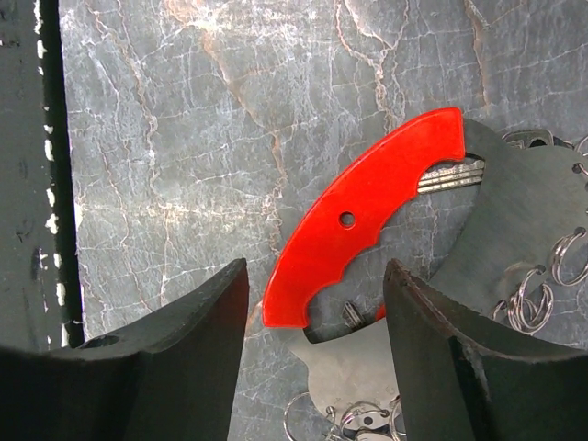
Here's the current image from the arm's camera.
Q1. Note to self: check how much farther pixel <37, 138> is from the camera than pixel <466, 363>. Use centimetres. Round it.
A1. 12 centimetres

